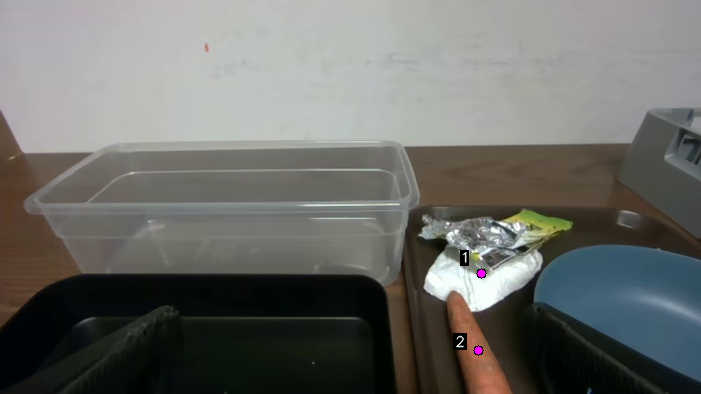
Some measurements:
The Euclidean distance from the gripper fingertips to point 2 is 0.191 m.
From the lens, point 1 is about 0.318 m away.
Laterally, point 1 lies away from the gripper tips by 0.115 m to the right.
